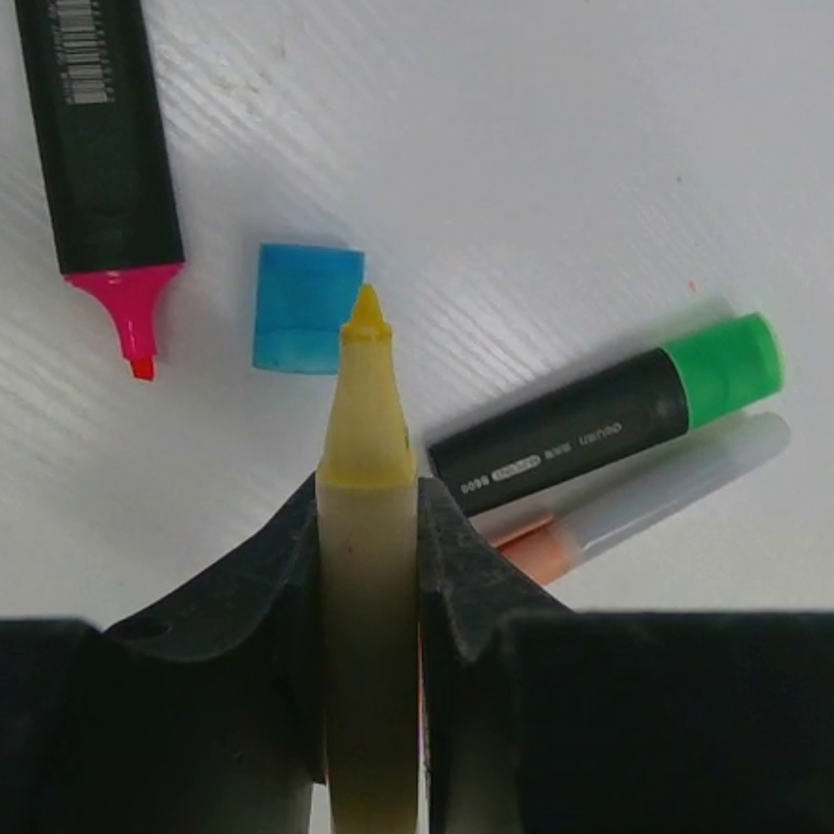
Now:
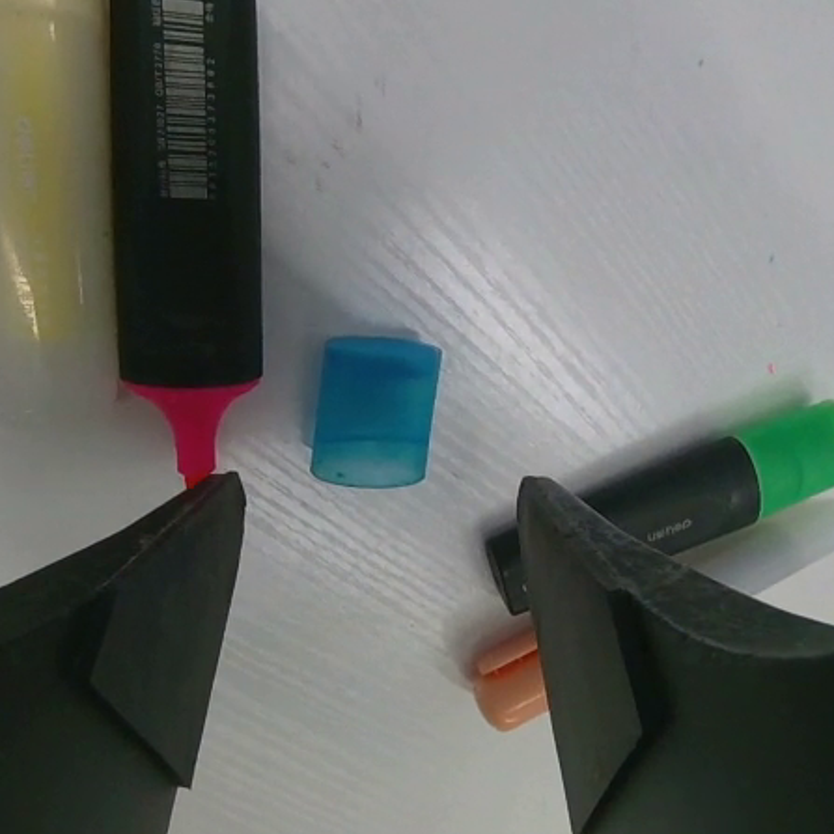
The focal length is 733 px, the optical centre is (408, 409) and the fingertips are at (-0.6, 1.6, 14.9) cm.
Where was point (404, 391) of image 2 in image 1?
[329, 287]
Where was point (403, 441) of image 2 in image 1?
[329, 331]
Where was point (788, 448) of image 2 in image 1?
[713, 361]
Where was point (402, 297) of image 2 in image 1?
[331, 211]
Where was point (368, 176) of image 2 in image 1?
[294, 101]
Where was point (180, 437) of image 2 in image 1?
[118, 321]
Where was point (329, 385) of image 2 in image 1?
[263, 282]
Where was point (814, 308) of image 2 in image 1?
[727, 227]
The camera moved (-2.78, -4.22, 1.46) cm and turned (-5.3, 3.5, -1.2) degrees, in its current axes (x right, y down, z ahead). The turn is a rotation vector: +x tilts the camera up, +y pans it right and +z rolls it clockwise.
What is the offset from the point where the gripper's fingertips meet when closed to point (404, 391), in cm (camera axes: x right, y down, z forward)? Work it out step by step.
Match in image 1: (329, 287)
Lens distortion: small
Without the rotation = (329, 287) rotated by (5.3, -3.5, 1.2) degrees = (285, 212)
Disparity in y = 212 − 391 = -179 px
Pixels from centre = 212 − 409 = -197 px
Depth = (focal length × move down − pixels from centre × move ahead) ÷ disparity = (733 × (-4.22) − (-197) × 1.46) ÷ (-179) = (-3093.26 − (-287.62)) ÷ (-179) = -2805.64 ÷ (-179) = 15.7 cm
Right of the camera = (x − centre x) × depth ÷ focal length = (404 − 408) × 15.7 ÷ 733 = -0.1 cm
Down from the camera = (y − centre y) × depth ÷ focal length = (391 − 409) × 15.7 ÷ 733 = -0.4 cm
Offset = (right, down, depth) − fingertips = (-0.1, -0.4, 15.7) − (-0.6, 1.6, 14.9) = (0.5, -2.0, 0.8) cm
Would the fingertips close on that exact spot? no
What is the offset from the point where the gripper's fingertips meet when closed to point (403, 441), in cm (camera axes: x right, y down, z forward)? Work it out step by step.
Match in image 1: (329, 331)
Lens distortion: small
Without the rotation = (329, 331) rotated by (5.3, -3.5, 1.2) degrees = (284, 258)
Disparity in y = 258 − 441 = -183 px
Pixels from centre = 258 − 409 = -151 px
Depth = (focal length × move down − pixels from centre × move ahead) ÷ disparity = (733 × (-4.22) − (-151) × 1.46) ÷ (-183) = (-3093.26 − (-220.46)) ÷ (-183) = -2872.8 ÷ (-183) = 15.7 cm
Right of the camera = (x − centre x) × depth ÷ focal length = (403 − 408) × 15.7 ÷ 733 = -0.1 cm
Down from the camera = (y − centre y) × depth ÷ focal length = (441 − 409) × 15.7 ÷ 733 = 0.7 cm
Offset = (right, down, depth) − fingertips = (-0.1, 0.7, 15.7) − (-0.6, 1.6, 14.9) = (0.5, -0.9, 0.8) cm
Would the fingertips close on that exact spot? maybe
